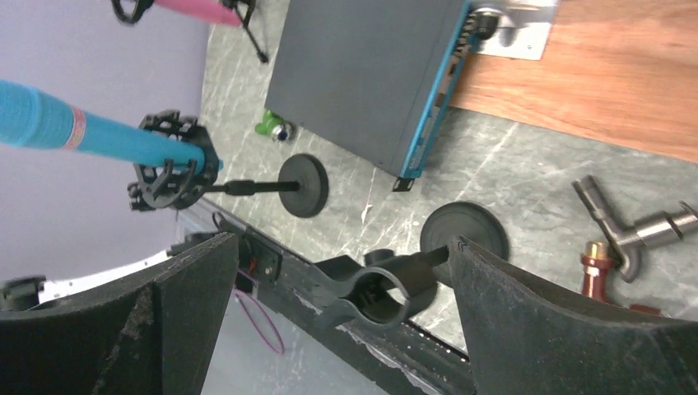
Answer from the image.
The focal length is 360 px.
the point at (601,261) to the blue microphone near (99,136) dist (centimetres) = 46
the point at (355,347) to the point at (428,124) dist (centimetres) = 36
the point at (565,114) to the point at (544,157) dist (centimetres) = 5
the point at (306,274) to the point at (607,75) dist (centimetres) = 50
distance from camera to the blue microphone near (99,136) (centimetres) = 29
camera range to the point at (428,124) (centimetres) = 41
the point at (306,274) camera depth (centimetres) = 62
